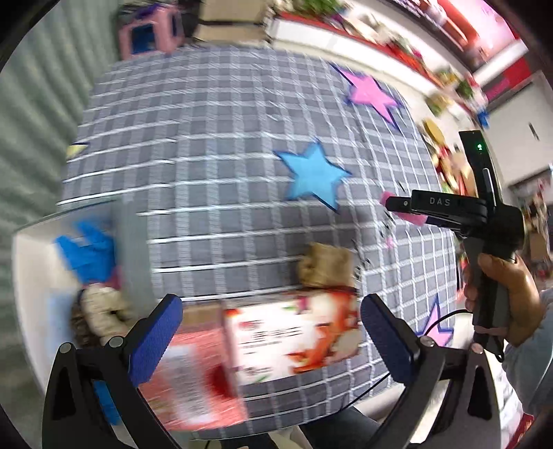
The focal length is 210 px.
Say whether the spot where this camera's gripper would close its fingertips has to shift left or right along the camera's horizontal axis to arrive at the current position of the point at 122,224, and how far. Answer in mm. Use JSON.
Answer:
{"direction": "left", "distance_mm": 145}

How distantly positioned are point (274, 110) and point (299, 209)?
188mm

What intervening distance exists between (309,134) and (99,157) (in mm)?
366

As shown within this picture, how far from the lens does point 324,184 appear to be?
0.33 metres

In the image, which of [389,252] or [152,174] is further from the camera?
[389,252]

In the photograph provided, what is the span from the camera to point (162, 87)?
289 mm

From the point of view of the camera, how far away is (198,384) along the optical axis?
0.504ft

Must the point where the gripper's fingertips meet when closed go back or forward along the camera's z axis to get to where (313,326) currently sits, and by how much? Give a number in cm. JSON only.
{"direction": "forward", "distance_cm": 8.3}

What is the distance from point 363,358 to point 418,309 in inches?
6.37

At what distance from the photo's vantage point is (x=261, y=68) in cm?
34.2

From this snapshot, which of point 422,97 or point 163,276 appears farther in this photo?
point 422,97

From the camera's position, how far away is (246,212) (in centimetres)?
28.9

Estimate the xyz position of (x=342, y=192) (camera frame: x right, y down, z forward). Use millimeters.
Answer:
(117, -71, 332)

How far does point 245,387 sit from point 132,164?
364 mm

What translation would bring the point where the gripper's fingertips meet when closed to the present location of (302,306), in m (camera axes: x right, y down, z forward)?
(0.033, 0.041, 0.086)

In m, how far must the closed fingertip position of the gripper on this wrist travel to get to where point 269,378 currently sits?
0.14

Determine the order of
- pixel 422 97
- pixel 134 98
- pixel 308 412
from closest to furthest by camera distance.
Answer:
pixel 308 412 → pixel 134 98 → pixel 422 97

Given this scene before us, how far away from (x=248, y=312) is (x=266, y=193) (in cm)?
17.0

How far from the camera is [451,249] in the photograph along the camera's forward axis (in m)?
0.38

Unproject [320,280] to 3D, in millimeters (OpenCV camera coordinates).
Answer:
(60, 55, 251)

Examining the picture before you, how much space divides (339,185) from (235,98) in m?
0.24

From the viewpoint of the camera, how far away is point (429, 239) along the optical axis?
368 millimetres

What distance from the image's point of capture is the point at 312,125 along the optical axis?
34.4 centimetres

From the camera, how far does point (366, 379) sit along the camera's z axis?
0.27 m

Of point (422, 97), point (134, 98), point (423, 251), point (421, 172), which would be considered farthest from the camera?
point (422, 97)

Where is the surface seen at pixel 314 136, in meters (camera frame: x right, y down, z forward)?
(0.075, -0.174, 0.340)

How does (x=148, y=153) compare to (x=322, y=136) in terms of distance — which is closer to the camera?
(x=148, y=153)
